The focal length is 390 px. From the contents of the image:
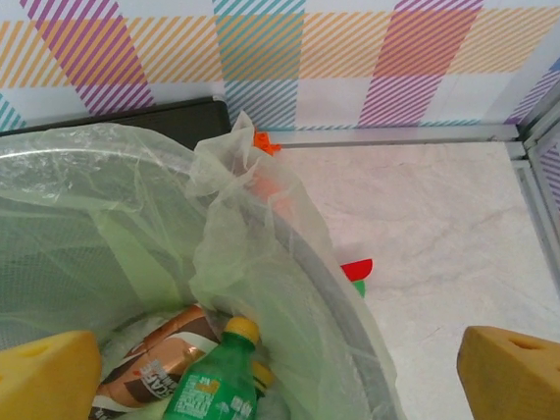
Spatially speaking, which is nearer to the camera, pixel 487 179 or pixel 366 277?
pixel 366 277

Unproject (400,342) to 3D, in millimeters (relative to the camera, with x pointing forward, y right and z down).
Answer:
(408, 127, 140)

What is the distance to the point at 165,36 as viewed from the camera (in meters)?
0.384

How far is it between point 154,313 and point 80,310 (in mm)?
90

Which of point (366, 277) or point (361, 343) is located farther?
point (366, 277)

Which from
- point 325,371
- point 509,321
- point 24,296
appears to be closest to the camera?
point 325,371

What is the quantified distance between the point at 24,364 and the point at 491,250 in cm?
48.5

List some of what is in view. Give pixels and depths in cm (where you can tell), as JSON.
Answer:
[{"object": "green bottle", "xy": [209, 395]}, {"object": "copper-brown bottle", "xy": [150, 366], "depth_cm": 33.2}]

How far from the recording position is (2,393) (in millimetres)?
62

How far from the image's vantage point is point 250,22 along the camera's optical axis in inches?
14.78

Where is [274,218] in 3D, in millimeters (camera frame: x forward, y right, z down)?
(150, -2, 3)

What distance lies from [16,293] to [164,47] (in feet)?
0.902

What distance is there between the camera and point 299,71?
1.439 ft

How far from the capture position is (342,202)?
47.3cm

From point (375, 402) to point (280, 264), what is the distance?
60 mm

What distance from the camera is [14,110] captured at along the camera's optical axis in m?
0.466

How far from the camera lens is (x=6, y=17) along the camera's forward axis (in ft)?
1.155

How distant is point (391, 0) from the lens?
363 millimetres
